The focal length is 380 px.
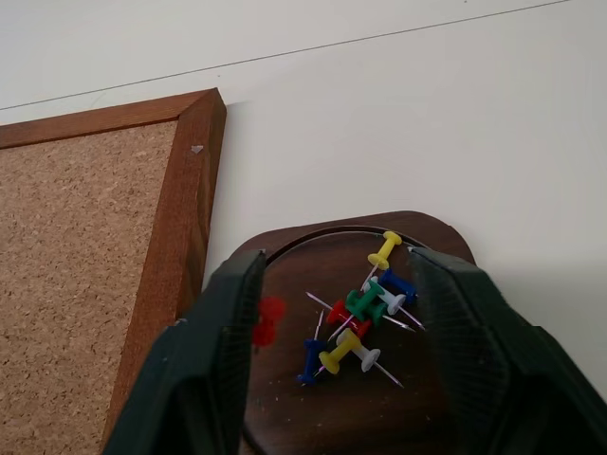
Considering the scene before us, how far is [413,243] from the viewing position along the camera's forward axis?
138mm

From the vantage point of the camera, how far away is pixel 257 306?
97 millimetres

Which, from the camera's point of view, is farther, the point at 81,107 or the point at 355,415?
the point at 81,107

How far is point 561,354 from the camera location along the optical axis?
62 millimetres

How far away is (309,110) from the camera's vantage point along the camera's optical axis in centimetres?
19.9

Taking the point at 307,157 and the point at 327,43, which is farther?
the point at 327,43

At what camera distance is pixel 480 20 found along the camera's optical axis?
0.21 meters

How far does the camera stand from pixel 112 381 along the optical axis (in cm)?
12.4

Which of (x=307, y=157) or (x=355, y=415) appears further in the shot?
(x=307, y=157)

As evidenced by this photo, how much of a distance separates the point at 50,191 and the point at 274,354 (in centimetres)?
14.2

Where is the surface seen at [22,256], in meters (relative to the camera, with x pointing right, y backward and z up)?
(-0.122, -0.161, -0.013)

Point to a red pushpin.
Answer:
(268,318)

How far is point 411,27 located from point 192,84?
0.14 meters

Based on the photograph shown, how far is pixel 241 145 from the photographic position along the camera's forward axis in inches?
7.58

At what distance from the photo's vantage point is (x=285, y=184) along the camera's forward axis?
175mm

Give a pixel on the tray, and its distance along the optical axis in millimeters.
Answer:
(446, 237), 137 millimeters

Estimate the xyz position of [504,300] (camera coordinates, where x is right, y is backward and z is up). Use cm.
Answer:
(4.0, -7.1, -1.4)

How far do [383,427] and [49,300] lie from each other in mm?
134

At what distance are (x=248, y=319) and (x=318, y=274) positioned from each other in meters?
0.06
